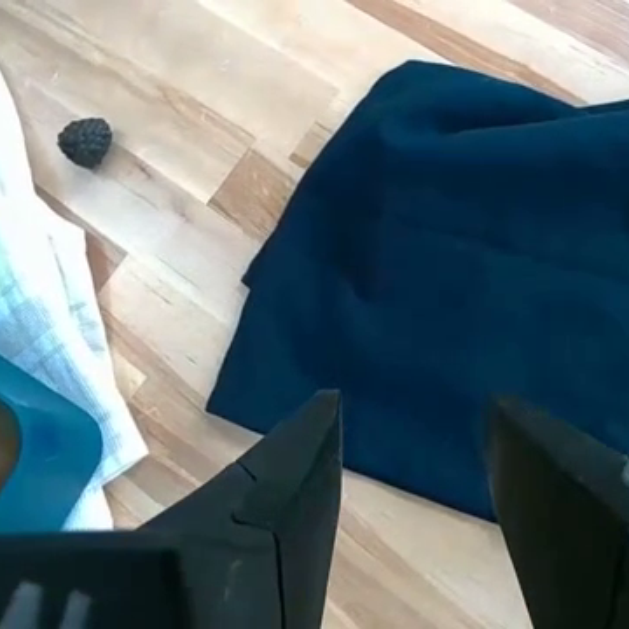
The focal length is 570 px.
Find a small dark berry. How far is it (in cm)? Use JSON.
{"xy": [84, 138], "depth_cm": 29.3}
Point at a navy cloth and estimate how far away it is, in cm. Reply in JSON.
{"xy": [516, 245], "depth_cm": 25.7}
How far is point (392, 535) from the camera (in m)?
0.257
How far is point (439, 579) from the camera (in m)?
0.251
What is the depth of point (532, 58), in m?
0.290
